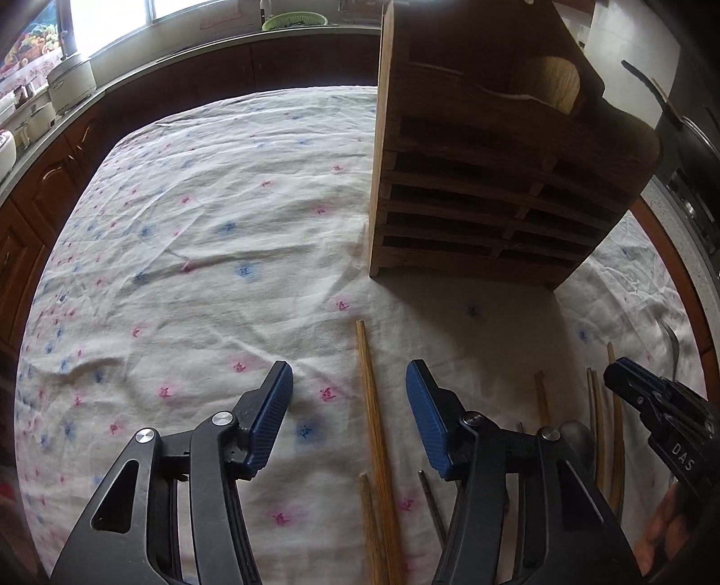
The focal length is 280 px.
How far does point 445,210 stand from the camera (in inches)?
4.50

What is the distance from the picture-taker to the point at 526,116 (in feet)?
0.225

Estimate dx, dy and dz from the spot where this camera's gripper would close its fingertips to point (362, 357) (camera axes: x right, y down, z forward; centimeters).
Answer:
(0.8, -0.4, 0.3)

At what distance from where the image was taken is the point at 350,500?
99mm

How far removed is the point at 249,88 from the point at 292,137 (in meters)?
1.047

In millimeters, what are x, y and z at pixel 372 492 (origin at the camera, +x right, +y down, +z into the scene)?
(12, 88, 101)

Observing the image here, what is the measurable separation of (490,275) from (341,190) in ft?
0.400

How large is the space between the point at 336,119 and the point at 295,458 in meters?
0.314

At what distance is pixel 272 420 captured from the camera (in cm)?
8.9

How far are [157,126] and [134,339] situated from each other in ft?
1.164

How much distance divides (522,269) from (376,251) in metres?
0.094

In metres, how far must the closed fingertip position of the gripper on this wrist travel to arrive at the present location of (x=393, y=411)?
0.031

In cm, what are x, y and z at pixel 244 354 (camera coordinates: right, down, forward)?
(-5.2, 3.0, 13.3)

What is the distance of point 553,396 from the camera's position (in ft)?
0.405

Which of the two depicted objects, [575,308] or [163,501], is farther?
[575,308]

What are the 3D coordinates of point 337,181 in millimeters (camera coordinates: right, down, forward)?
(-7, -89, 205)

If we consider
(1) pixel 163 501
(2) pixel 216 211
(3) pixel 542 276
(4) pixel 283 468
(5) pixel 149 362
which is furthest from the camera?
(2) pixel 216 211

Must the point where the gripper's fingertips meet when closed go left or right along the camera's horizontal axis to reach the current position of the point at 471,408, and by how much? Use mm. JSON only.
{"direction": "right", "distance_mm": 64}

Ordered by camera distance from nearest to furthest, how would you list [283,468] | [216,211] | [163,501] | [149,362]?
[163,501] < [283,468] < [149,362] < [216,211]

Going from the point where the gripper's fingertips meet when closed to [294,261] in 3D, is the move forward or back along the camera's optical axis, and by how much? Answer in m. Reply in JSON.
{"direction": "forward", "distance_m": 0.033}

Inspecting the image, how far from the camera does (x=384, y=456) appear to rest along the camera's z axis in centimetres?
11.1

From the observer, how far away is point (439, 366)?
5.27 inches

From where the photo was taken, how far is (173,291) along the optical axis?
15.0 centimetres

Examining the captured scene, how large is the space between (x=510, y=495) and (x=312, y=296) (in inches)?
6.13

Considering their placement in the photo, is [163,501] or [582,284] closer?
[163,501]

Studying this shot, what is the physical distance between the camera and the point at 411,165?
97 mm
